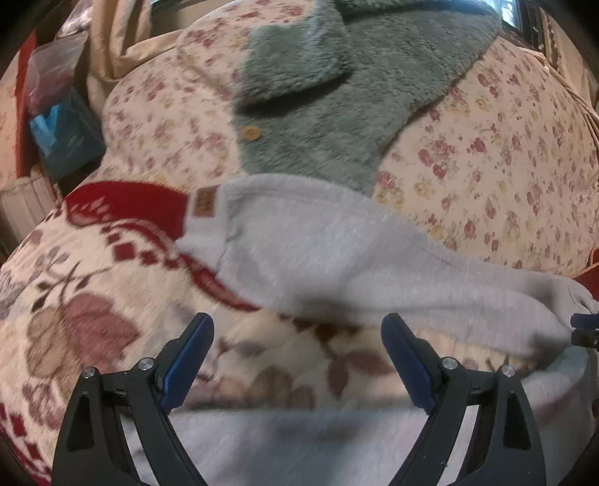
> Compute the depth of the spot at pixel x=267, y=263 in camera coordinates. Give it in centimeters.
28.2 cm
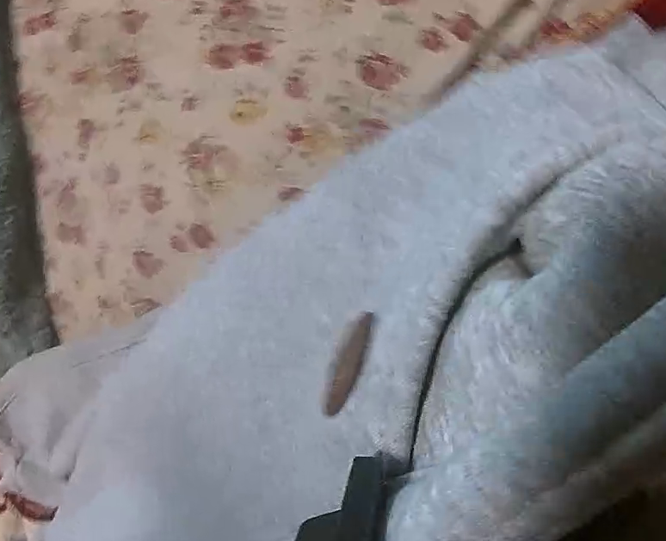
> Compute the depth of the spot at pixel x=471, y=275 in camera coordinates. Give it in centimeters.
11.7 cm
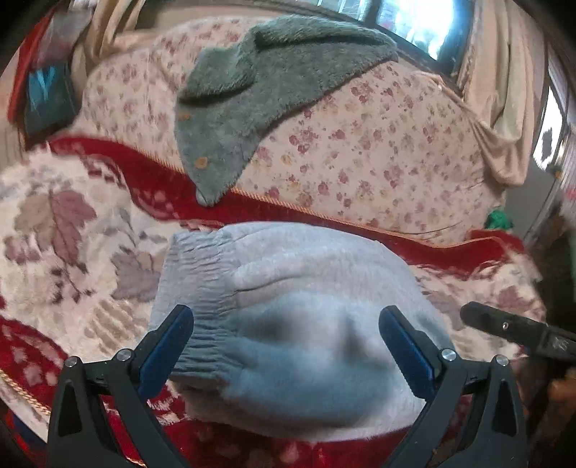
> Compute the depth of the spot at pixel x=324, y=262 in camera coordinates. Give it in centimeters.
17.5 cm
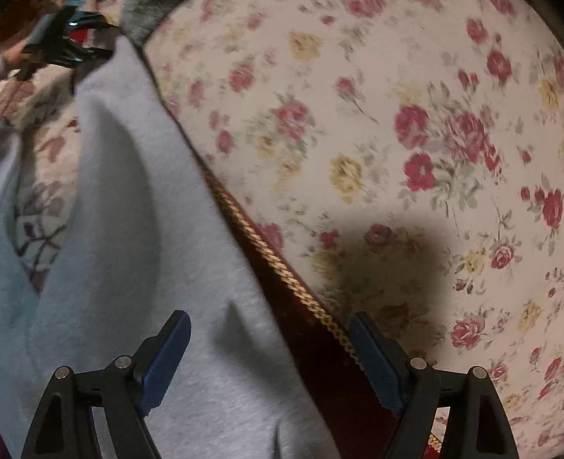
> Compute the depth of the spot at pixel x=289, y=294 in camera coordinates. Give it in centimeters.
19.3 cm
